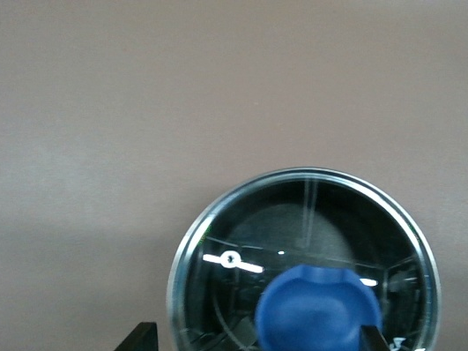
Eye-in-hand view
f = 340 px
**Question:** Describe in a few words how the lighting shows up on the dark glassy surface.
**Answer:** Bright white reflections

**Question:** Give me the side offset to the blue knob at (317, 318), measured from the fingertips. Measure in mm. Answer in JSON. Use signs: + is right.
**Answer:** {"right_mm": 29}

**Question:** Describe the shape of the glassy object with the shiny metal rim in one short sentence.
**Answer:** It is round, like a circular lid.

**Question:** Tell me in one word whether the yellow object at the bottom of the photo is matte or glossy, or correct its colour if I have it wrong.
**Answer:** Blue

